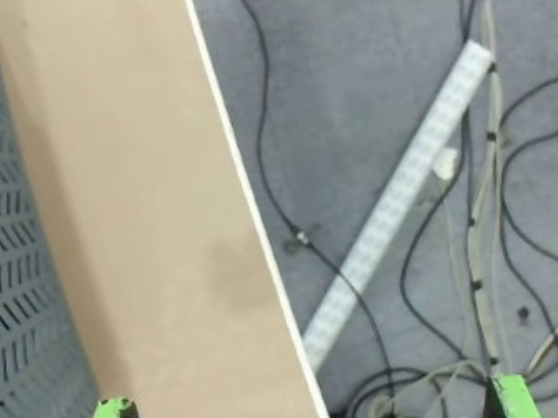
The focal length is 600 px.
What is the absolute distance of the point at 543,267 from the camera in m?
1.22

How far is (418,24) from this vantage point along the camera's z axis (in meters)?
1.19

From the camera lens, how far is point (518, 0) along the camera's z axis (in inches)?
46.57

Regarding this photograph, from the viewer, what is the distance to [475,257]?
121.9 cm

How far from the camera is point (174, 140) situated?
33.0cm

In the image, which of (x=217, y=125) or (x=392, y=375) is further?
(x=392, y=375)

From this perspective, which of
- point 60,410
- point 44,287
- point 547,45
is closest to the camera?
point 60,410

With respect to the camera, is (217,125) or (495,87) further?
(495,87)

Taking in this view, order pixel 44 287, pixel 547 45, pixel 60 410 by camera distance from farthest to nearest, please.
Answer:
1. pixel 547 45
2. pixel 44 287
3. pixel 60 410

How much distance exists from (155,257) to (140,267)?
0.01 m

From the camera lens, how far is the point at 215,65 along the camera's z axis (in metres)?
1.21

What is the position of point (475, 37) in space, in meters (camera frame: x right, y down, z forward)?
(0.402, -0.364, 1.191)

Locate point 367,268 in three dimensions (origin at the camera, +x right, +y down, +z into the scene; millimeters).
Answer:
(178, 121, 1218)

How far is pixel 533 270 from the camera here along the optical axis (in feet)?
3.99

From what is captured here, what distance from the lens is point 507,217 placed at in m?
1.21

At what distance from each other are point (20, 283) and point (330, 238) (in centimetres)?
96.9

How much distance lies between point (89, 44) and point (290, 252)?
3.042ft

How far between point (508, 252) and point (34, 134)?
109.1 centimetres

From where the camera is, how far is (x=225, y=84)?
1.21 meters

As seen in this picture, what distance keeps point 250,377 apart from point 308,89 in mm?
936

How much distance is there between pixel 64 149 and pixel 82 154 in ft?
0.04

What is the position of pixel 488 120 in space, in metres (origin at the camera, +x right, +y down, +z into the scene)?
(0.431, -0.188, 1.201)

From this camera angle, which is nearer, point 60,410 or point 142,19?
point 60,410
